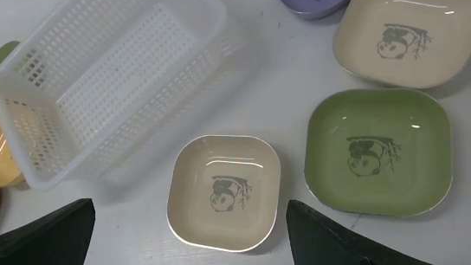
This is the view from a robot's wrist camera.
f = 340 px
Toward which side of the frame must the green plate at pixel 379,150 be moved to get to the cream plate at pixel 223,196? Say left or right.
Left.
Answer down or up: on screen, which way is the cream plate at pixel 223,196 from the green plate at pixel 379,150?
Down.
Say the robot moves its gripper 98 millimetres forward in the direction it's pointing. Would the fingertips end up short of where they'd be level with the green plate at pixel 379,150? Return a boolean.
True
